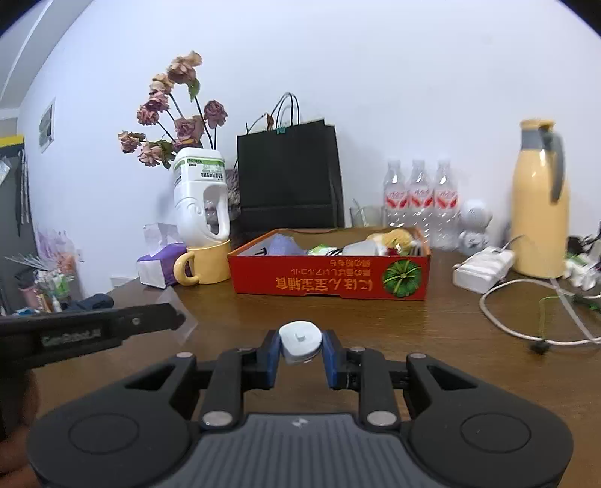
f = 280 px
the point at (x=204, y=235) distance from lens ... 527mm
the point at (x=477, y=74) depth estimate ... 475mm
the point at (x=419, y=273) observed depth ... 379mm
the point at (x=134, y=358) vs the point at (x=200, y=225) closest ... The point at (x=134, y=358)
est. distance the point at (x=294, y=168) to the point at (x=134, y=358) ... 528mm
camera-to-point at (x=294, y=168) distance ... 637mm
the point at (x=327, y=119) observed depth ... 668mm
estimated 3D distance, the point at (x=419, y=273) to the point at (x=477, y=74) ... 592mm
